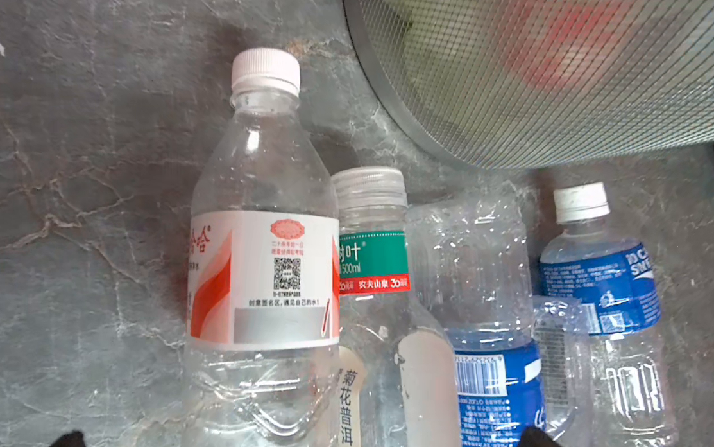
<question>The surface at x=614, y=278 — depth? (Unit: cm)</question>
<answer>Approx. 29.8 centimetres.</answer>
<question>In this picture, how far from the camera is the surface at x=656, y=404? (Unit: cm)</question>
<answer>Approx. 30.0 centimetres.</answer>
<question>Can you tell how far the surface at x=452, y=372 is from the camera? (Unit: cm)</question>
<answer>Approx. 21.7 centimetres.</answer>
<question>From the surface at x=552, y=227, how far is the surface at x=525, y=23? (Unit: cm)</question>
<answer>Approx. 19.2 centimetres.</answer>
<question>between the surface at x=552, y=227 and the surface at x=163, y=343 which is further from camera</question>
<answer>The surface at x=552, y=227.</answer>
